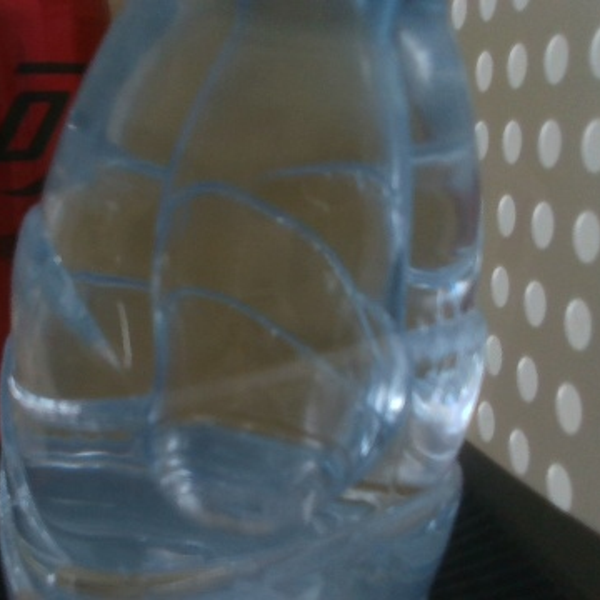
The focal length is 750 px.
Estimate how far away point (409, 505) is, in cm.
11.6
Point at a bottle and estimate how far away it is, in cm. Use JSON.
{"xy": [227, 282], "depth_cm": 19.4}
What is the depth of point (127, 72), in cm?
21.7
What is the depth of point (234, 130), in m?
0.214
